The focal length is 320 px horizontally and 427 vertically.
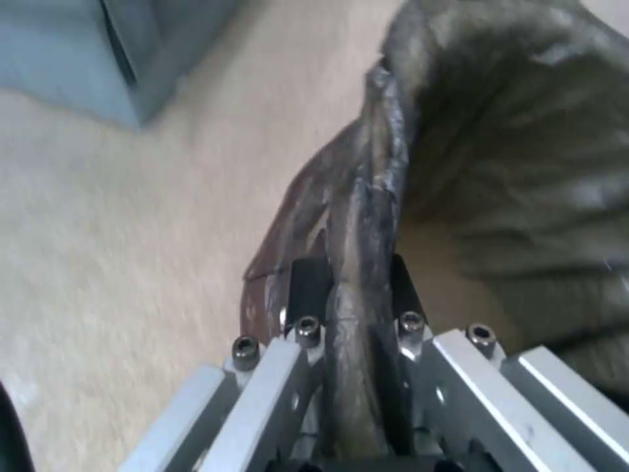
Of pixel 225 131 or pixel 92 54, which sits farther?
pixel 225 131

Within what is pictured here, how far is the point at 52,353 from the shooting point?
14.96 inches

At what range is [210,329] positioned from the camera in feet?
1.306

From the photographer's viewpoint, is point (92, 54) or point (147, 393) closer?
point (147, 393)

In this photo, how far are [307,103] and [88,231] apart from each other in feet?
1.282

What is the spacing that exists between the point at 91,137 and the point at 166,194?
182 mm

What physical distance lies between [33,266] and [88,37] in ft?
0.809

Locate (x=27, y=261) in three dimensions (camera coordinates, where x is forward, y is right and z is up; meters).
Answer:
(0.437, -0.391, -0.019)

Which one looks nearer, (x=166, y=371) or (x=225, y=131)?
(x=166, y=371)

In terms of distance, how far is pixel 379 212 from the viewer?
0.361 ft

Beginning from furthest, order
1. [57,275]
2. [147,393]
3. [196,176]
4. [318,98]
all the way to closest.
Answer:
1. [318,98]
2. [196,176]
3. [57,275]
4. [147,393]

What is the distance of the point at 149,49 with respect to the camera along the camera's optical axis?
0.479 meters

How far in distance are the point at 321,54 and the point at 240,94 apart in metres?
0.190

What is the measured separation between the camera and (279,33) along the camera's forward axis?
2.401ft

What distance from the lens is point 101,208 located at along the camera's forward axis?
483mm

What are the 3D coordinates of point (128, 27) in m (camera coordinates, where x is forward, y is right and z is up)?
(0.418, -0.243, 0.212)

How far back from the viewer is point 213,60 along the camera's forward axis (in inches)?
26.63

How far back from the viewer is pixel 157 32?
18.87 inches

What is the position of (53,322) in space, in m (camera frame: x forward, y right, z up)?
(0.397, -0.324, -0.074)

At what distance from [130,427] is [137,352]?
64mm

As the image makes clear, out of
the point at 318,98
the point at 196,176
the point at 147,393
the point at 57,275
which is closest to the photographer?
the point at 147,393

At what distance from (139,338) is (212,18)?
48.0 centimetres

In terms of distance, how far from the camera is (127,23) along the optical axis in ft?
1.353
